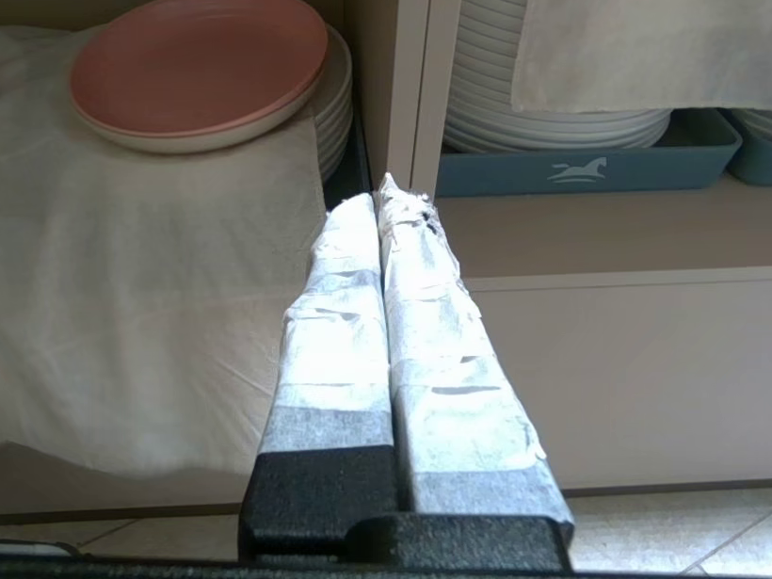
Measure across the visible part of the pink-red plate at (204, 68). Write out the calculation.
Real size ≈ 18.0 cm
Endpoints: (70, 92), (326, 47)
Size in the image = sqrt((326 - 70)^2 + (92 - 47)^2) = 260 px
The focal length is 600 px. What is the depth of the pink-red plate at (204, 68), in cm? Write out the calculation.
Depth = focal length * real size / size in the image = 600 * 18.0 / 260 = 41.5 cm
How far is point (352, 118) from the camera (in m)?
0.446
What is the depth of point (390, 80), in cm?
30.7
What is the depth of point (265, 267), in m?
0.399
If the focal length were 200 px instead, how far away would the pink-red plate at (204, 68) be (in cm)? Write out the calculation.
Depth = focal length * real size / size in the image = 200 * 18.0 / 260 = 13.8 cm
